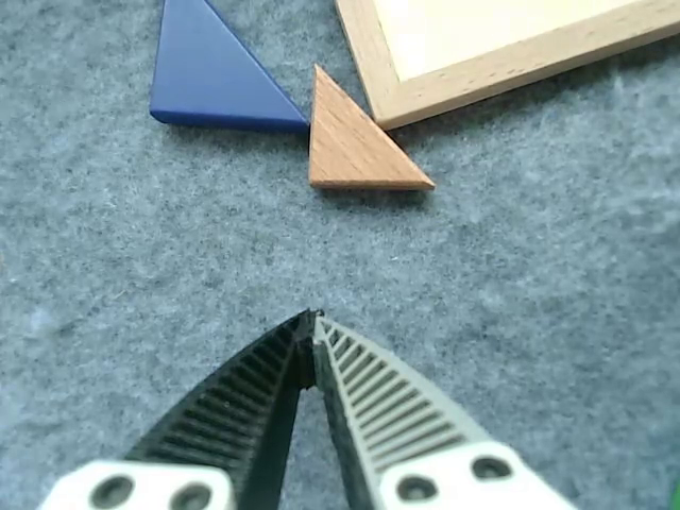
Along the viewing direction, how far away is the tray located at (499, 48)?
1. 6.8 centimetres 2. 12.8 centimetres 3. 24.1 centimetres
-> 2.
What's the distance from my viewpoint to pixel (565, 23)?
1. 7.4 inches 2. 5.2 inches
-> 2.
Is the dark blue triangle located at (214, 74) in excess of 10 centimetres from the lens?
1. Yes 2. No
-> 1.
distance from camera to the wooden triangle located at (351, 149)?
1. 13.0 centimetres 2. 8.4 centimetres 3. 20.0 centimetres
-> 1.
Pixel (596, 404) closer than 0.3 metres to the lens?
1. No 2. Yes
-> 2.
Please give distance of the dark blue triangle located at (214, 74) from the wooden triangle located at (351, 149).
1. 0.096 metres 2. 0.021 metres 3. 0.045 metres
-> 3.
